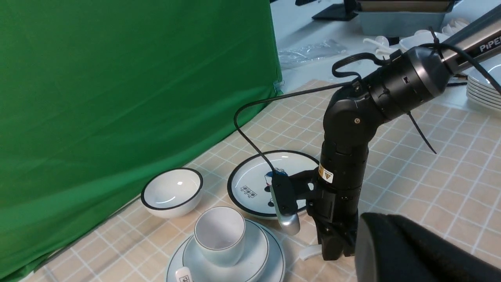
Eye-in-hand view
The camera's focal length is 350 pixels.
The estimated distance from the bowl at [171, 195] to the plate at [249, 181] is 15.4 cm.
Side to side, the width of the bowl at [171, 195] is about 10.7 cm.
